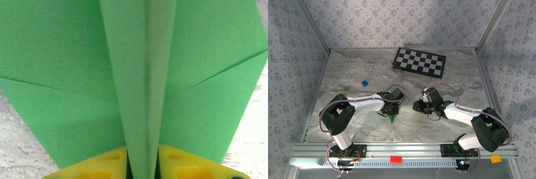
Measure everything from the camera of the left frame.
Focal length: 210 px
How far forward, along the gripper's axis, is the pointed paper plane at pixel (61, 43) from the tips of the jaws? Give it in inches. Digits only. 0.3
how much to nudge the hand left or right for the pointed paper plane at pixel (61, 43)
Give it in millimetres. 31 to the left
